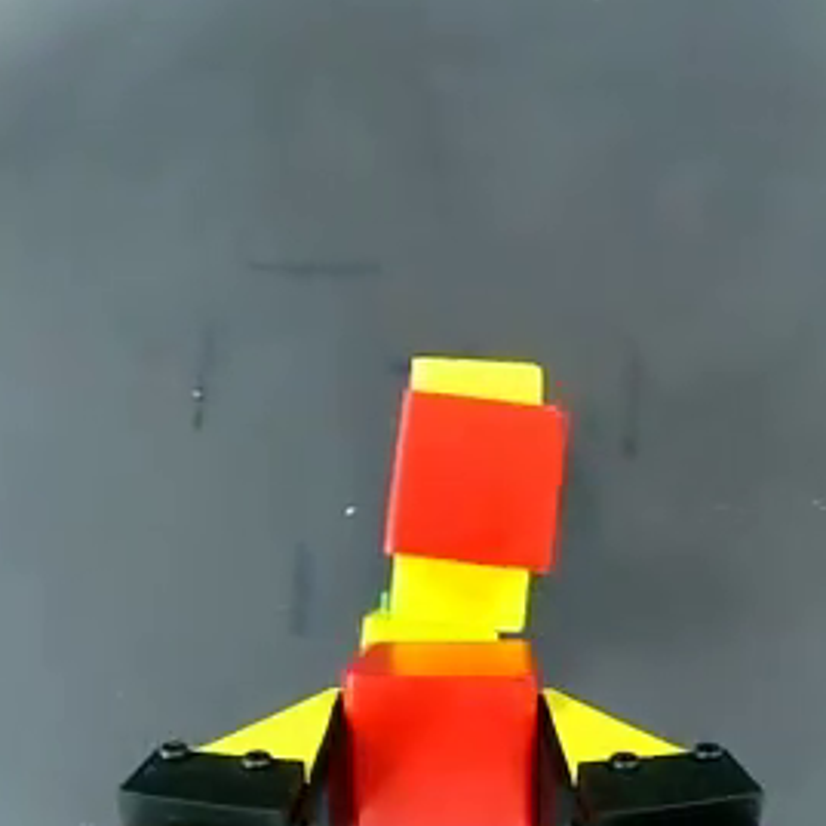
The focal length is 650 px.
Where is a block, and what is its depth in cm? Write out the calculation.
Pixel: (477, 477)
Opposite edges: (393, 471), (561, 491)
Apparent size = √((561 − 393)² + (491 − 471)²) = 169 px
Real size ≈ 3.0 cm
Distance from the camera = focal length × real size / apparent size = 650 × 3.0 / 169 = 11.5 cm
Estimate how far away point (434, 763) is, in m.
0.092
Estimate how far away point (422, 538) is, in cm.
11.4
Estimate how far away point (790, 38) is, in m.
0.269
